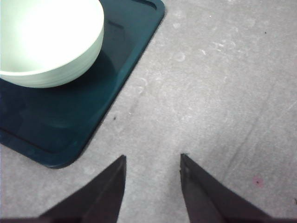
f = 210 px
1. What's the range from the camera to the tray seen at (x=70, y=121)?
About 8.9 inches
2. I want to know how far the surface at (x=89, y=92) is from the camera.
About 9.6 inches
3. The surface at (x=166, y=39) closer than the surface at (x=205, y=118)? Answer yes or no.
No
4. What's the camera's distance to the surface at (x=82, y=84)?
About 9.8 inches
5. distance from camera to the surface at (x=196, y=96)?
About 9.7 inches
